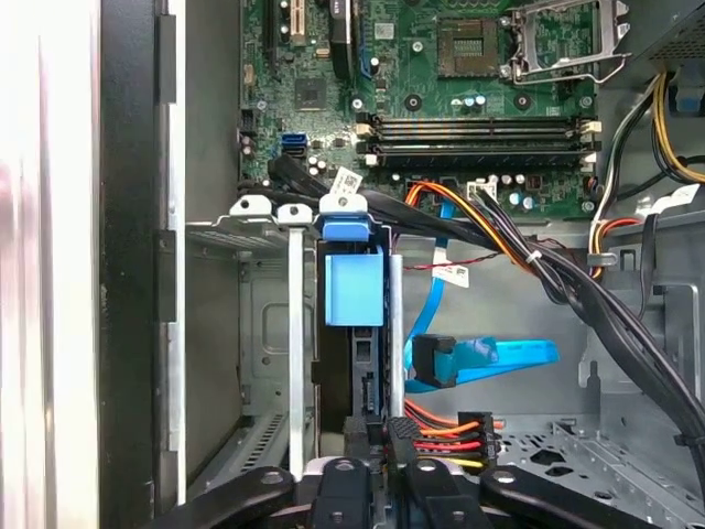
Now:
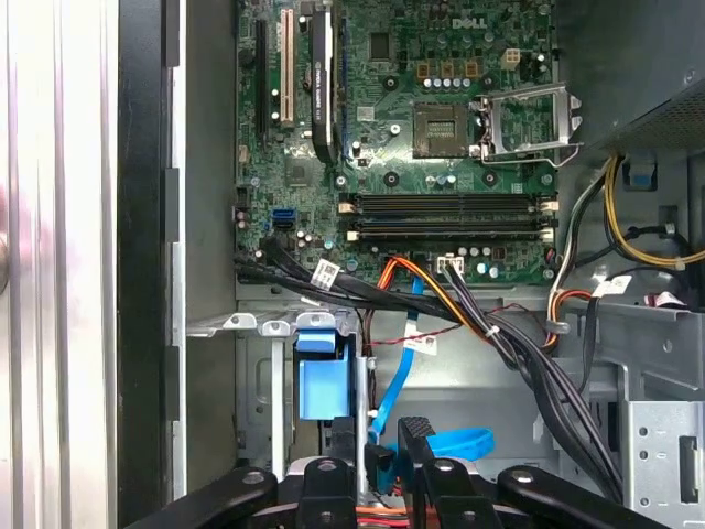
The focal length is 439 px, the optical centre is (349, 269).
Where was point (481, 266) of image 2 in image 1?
[515, 196]
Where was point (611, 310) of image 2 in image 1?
[675, 223]
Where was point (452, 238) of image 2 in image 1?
[482, 164]
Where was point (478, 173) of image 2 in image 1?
[509, 96]
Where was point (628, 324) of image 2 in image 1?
[698, 236]
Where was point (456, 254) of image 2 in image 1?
[487, 180]
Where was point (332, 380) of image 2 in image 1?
[364, 278]
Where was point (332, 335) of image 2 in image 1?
[364, 222]
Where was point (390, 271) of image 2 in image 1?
[415, 195]
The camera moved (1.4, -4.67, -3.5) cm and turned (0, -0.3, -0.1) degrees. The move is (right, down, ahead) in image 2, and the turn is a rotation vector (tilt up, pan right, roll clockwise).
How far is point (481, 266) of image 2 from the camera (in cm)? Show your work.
In image 1: (515, 196)
Lens distortion: small
Corrected for the turn = (515, 196) rotated by (0, 0.3, 0.1) degrees = (518, 196)
Shift in y = 196 - 266 = -70 px
Pixels from centre = 196 - 269 = -73 px
Depth = (focal length * move down - pixels from centre * move ahead) / shift = (439 * (-4.67) - (-73) * (-3.5)) / (-70) = (-2050.13 - 255.5) / (-70) = -2305.63 / (-70) = 32.9 cm
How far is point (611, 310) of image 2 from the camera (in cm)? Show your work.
In image 1: (675, 223)
Lens distortion: small
Corrected for the turn = (675, 223) rotated by (0, 0.3, 0.1) degrees = (679, 223)
Shift in y = 223 - 310 = -87 px
Pixels from centre = 223 - 269 = -46 px
Depth = (focal length * move down - pixels from centre * move ahead) / shift = (439 * (-4.67) - (-46) * (-3.5)) / (-87) = (-2050.13 - 161) / (-87) = -2211.13 / (-87) = 25.4 cm
